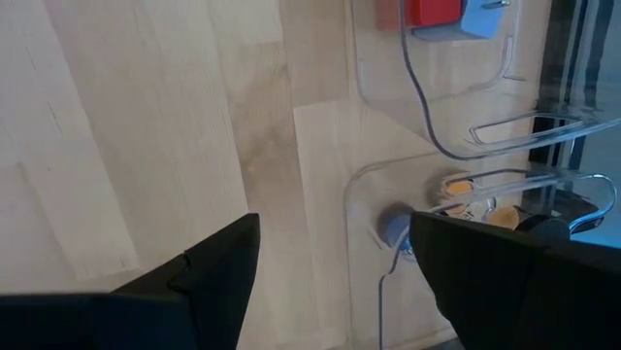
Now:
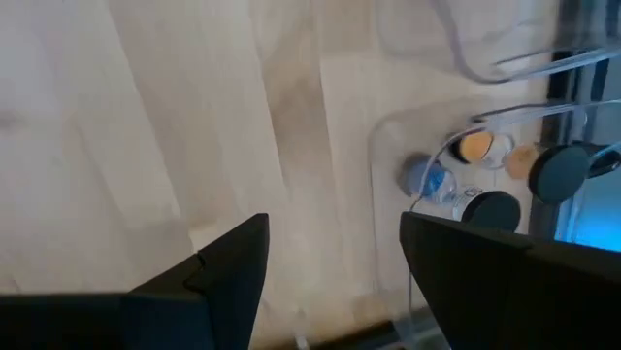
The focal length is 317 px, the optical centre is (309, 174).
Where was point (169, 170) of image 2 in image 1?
[126, 217]
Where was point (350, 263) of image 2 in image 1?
[323, 315]
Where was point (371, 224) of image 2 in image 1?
[345, 275]
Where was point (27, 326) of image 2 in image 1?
on the gripper
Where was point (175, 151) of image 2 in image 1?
[133, 198]
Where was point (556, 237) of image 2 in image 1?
hidden
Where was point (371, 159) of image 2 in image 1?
[347, 210]
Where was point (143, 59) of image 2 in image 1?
[100, 103]
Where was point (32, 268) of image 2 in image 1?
out of view
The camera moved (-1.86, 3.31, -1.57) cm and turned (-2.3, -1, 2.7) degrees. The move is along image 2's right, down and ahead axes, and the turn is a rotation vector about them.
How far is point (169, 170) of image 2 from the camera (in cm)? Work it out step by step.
Same point in image 1: (126, 217)
Lens distortion: small
Without the rotation = (126, 217) rotated by (2.3, 1, -2.7) degrees = (136, 212)
Shift in y = 212 − 170 = 42 px
Pixels from centre = 212 − 174 = 38 px
Depth = (focal length × move down − pixels from centre × move ahead) / shift = (317 × 3.31 − 38 × (-1.57)) / 42 = (1049.27 − (-59.66)) / 42 = 1108.93 / 42 = 26.4 cm
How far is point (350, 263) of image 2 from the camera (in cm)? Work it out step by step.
Same point in image 1: (323, 315)
Lens distortion: small
Without the rotation = (323, 315) rotated by (2.3, 1, -2.7) degrees = (334, 299)
Shift in y = 299 − 263 = 36 px
Pixels from centre = 299 − 174 = 125 px
Depth = (focal length × move down − pixels from centre × move ahead) / shift = (317 × 3.31 − 125 × (-1.57)) / 36 = (1049.27 − (-196.25)) / 36 = 1245.52 / 36 = 34.6 cm
